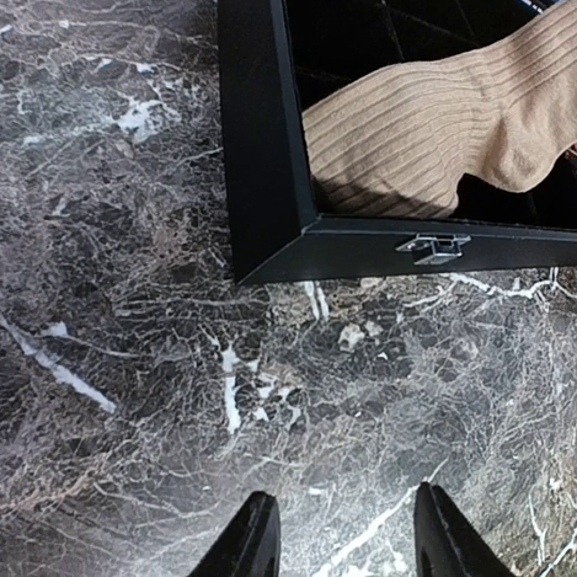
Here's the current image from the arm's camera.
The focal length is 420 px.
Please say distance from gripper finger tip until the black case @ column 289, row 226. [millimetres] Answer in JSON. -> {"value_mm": 88}
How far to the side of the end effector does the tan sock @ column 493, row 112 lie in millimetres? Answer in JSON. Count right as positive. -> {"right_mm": 78}
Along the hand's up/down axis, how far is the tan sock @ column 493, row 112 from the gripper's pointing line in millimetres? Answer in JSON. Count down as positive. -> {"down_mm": -85}
